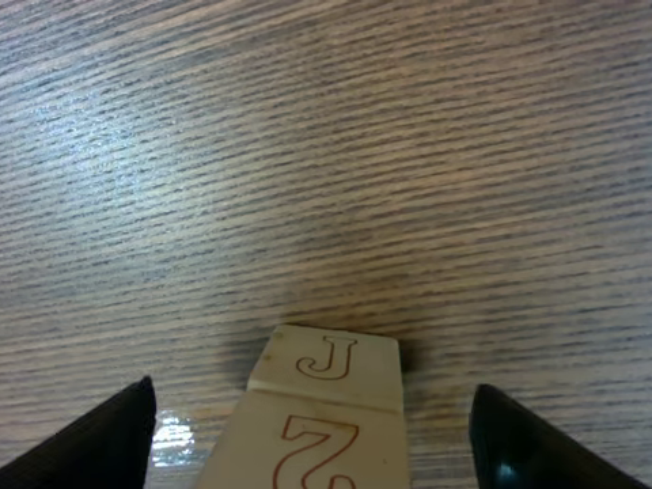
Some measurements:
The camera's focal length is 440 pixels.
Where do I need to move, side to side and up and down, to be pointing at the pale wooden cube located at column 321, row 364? 0.2 centimetres to the right and 0.7 centimetres up to line up with the pale wooden cube located at column 321, row 364.
